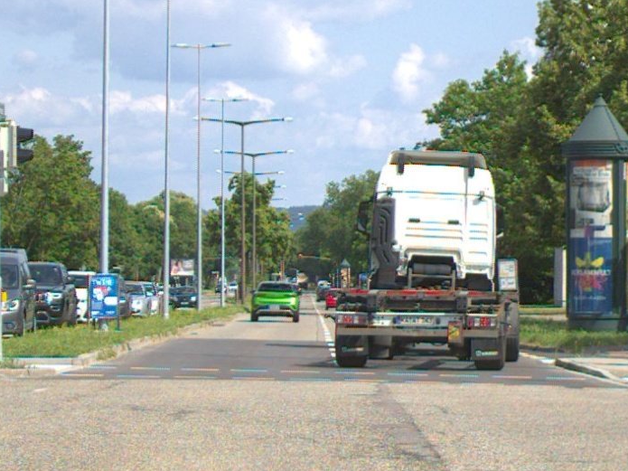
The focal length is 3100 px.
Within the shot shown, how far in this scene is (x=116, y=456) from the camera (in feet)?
66.1

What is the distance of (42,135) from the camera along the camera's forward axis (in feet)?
132

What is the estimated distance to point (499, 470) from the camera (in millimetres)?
19395

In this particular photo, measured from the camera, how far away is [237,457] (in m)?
20.2

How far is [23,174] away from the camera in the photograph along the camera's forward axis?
1584 inches

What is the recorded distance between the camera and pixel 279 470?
19.1 meters

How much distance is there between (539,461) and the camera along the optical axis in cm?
2001
